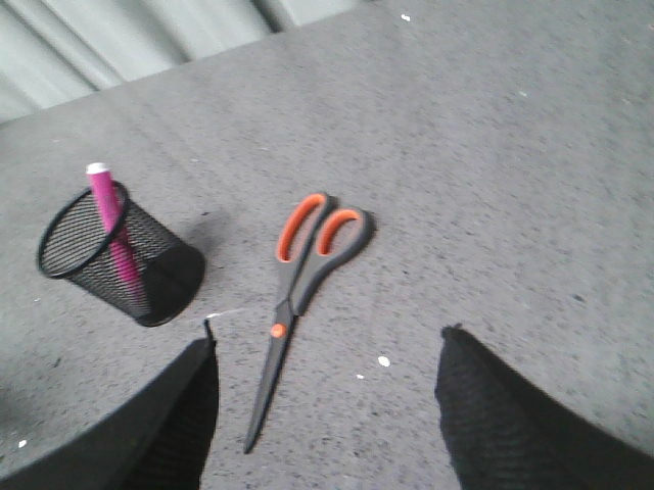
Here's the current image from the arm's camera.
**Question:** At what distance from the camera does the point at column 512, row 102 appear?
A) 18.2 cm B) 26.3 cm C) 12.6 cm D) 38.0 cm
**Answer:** D) 38.0 cm

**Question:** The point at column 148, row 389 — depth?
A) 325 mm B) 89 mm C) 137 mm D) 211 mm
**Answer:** B) 89 mm

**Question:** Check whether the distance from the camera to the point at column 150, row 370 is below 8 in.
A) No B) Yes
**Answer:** A) No

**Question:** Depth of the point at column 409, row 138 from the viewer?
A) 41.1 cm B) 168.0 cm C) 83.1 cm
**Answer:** A) 41.1 cm

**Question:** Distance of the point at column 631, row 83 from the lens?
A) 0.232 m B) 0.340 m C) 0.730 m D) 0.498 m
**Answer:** B) 0.340 m

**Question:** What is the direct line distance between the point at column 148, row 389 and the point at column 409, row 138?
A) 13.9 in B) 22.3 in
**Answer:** A) 13.9 in

